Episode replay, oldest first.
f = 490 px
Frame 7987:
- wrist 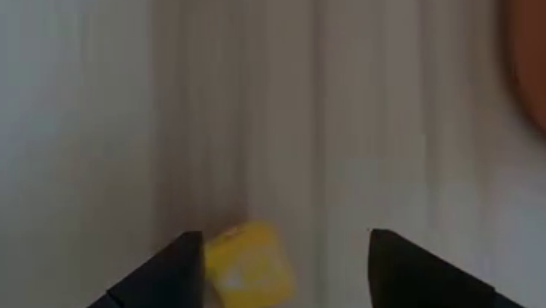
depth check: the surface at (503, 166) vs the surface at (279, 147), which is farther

surface at (503, 166)

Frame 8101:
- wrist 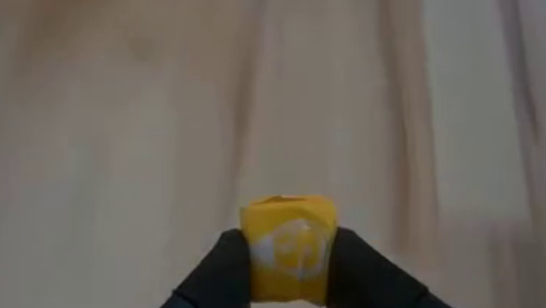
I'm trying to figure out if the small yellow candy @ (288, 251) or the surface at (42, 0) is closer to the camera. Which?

small yellow candy @ (288, 251)

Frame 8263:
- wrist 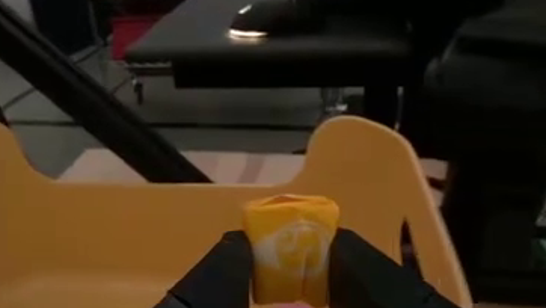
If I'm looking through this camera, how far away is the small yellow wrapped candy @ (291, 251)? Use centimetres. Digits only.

9.6

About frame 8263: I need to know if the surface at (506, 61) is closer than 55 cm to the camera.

Yep

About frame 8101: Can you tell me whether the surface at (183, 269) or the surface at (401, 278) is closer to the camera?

surface at (401, 278)

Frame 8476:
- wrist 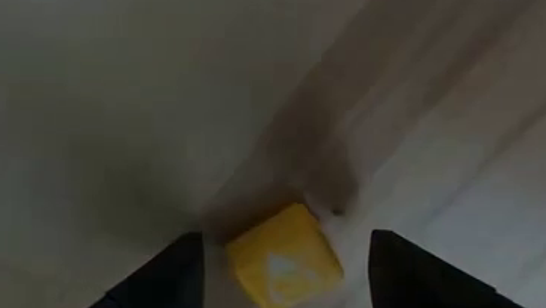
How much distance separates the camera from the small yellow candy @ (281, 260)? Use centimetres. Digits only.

10.5

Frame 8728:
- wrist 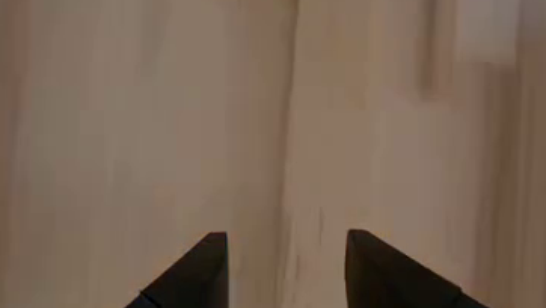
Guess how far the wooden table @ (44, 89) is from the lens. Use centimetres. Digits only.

20.8

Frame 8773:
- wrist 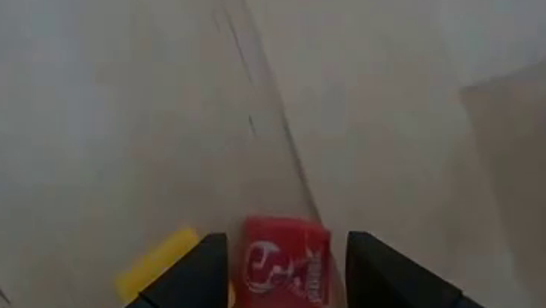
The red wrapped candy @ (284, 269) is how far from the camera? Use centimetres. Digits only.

11.2

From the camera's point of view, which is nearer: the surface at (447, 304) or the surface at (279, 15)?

surface at (447, 304)

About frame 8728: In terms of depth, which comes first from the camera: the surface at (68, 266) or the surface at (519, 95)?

surface at (68, 266)

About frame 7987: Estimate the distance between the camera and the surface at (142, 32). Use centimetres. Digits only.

13.3

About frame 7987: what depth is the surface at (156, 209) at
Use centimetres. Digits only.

13.2

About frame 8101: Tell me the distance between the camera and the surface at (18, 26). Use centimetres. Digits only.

27.6

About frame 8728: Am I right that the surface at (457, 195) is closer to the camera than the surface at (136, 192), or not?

Nope

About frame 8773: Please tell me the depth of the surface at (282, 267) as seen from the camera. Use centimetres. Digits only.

11.2

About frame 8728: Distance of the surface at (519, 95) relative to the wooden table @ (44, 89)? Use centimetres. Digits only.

25.0

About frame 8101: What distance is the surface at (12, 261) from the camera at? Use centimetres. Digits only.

20.3

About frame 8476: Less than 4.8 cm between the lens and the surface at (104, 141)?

Nope

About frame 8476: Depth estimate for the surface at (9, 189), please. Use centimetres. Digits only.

9.2

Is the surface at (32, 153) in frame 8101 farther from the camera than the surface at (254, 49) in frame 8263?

Nope

